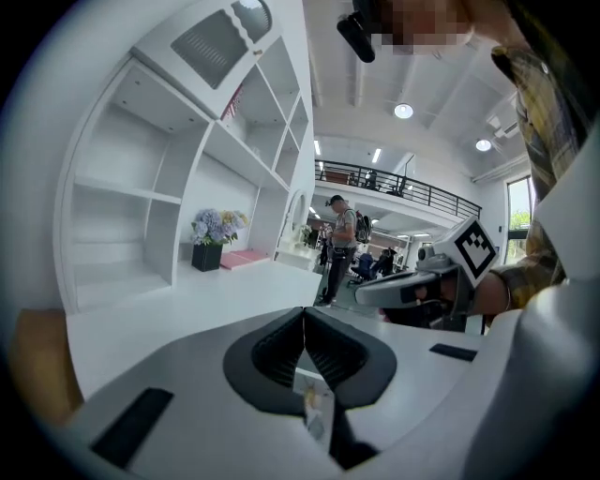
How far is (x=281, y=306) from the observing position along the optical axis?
408 millimetres

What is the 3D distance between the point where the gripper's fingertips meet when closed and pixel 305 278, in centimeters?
64.6

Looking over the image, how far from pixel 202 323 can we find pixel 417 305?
0.374 meters

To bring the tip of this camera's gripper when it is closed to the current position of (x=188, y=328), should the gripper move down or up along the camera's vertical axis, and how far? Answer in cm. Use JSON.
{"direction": "down", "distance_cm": 12.2}

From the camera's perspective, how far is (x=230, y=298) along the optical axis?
372mm

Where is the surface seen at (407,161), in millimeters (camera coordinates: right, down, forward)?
(4198, -3110, 4413)

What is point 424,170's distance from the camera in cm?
394.7

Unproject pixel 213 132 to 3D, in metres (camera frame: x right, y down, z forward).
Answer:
(-0.286, -0.350, 0.350)

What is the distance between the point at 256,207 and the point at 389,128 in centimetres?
567.4

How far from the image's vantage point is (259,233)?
0.999m

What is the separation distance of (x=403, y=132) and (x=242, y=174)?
5.913 metres

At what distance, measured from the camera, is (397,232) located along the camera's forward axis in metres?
5.107

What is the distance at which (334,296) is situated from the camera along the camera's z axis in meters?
2.012

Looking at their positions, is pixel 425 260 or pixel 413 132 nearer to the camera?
pixel 425 260

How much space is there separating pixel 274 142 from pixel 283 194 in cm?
36.1

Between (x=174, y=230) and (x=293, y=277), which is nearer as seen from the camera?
(x=174, y=230)

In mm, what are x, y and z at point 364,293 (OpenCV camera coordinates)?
(78, 67, 161)

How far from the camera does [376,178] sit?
4178 mm

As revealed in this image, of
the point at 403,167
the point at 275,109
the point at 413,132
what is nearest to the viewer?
the point at 275,109

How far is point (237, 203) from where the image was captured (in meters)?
0.832

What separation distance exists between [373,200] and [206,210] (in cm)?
451.4

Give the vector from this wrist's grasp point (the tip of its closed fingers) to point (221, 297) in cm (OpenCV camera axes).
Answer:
(-23.8, 11.4, 25.2)

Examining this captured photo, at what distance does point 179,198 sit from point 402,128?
635.3cm

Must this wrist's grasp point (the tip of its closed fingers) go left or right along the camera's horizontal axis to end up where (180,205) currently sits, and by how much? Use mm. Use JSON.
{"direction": "left", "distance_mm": 318}

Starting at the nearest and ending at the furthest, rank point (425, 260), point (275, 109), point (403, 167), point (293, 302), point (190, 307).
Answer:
point (425, 260)
point (190, 307)
point (293, 302)
point (275, 109)
point (403, 167)

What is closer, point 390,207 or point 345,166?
point 390,207

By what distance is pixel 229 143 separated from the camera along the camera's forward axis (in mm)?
421
